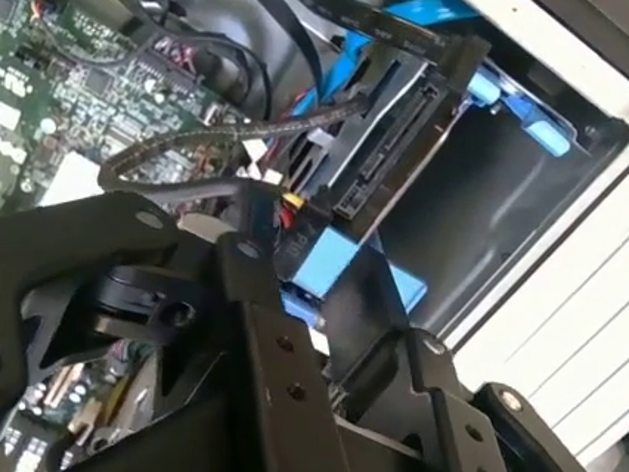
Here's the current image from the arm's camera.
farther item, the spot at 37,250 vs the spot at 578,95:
The spot at 578,95.
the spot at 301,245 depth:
21.5 cm.
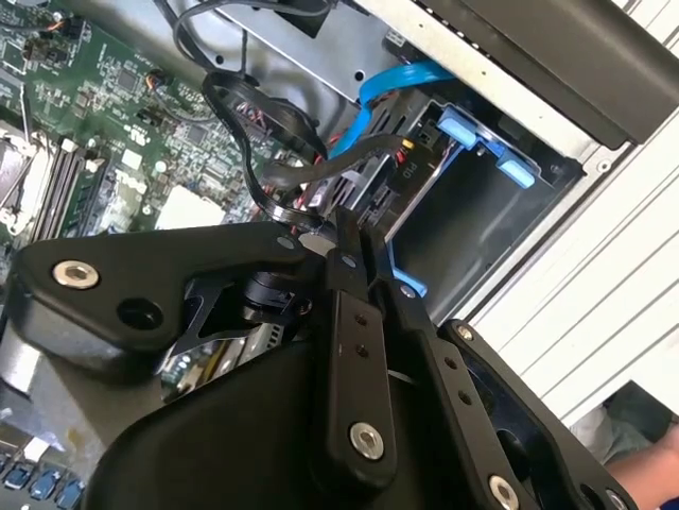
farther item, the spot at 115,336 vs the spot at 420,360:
The spot at 420,360.
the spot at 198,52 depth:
29.9 cm.
